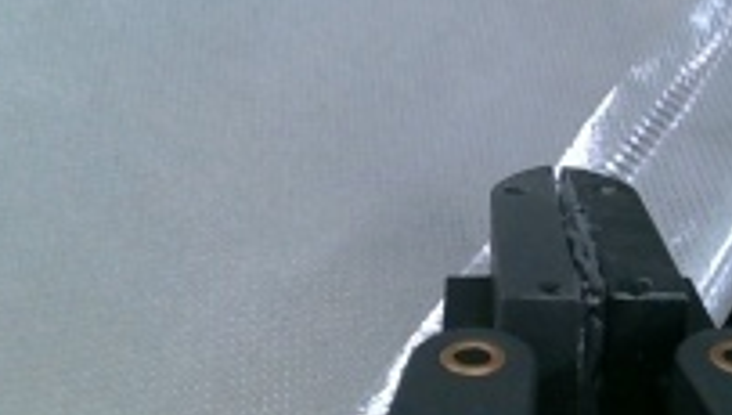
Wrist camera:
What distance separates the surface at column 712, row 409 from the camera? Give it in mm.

62 millimeters

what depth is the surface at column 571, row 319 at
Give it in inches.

3.1 inches

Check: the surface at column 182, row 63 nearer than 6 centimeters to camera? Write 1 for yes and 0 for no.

0

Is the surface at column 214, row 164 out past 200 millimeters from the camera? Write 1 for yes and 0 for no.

0

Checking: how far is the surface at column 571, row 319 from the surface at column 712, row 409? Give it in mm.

18 millimeters

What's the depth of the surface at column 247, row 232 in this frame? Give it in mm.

128 millimeters

